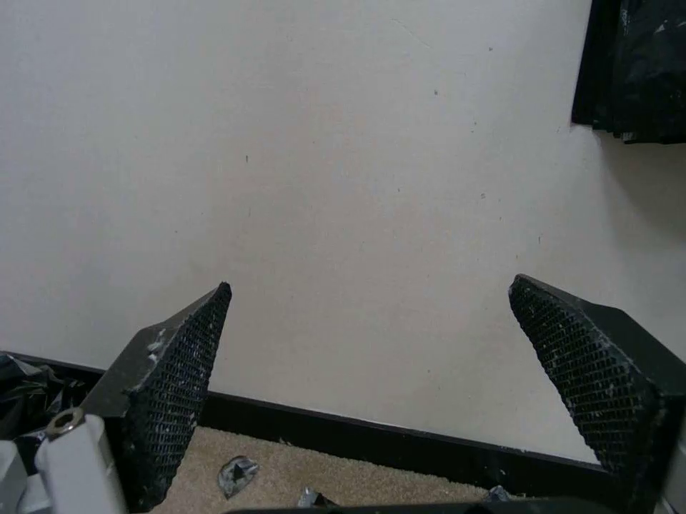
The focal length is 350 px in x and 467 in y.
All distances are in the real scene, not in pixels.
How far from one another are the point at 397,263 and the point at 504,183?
156 mm

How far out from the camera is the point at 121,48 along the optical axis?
19.51 inches

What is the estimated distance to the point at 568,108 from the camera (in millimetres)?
415

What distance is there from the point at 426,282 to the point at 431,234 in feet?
0.166

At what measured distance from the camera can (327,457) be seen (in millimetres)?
536

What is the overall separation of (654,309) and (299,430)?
0.497 meters

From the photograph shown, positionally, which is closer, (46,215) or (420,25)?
(420,25)

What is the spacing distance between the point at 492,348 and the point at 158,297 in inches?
20.07

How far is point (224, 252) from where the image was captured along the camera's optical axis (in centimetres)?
52.3

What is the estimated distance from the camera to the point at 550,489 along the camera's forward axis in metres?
0.486

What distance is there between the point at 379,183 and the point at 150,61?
0.352 metres

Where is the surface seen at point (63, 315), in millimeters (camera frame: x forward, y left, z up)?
(588, 476, -71)

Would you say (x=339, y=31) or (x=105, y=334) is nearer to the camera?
(x=339, y=31)

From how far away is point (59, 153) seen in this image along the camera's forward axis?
1.772 ft

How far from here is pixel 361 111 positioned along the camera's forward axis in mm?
456

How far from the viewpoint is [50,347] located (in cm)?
60.2

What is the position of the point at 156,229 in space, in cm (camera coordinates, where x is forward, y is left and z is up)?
(53.5, 28.7, 3.5)

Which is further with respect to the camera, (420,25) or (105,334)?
(105,334)

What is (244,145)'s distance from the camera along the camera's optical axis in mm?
491

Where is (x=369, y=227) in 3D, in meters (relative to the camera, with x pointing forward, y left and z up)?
(0.481, -0.036, 0.034)

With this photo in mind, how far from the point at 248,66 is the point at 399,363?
0.377 metres
